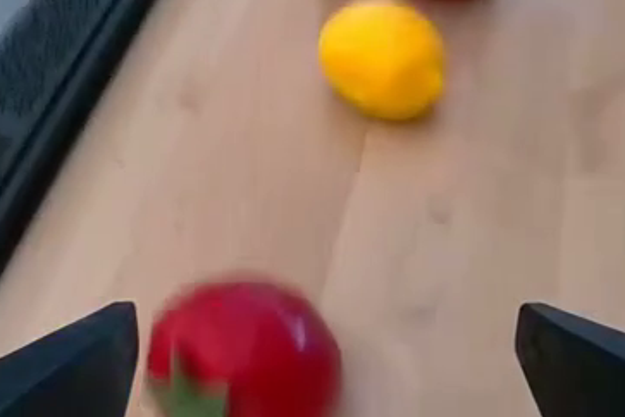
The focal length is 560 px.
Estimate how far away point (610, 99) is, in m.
0.265
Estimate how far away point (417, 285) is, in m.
0.236
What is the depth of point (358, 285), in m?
0.241
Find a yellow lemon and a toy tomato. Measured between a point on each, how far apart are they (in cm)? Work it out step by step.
Yellow lemon: at (383, 50), depth ≈ 25.3 cm
Toy tomato: at (245, 366), depth ≈ 16.6 cm
Offset in the image plane ≈ 13.6 cm
Depth offset = 25.3 − 16.6 = 8.7 cm
Straight-line distance = √(offset in the image plane² + depth offset²) = √(13.6² + 8.7²) = 16.1 cm
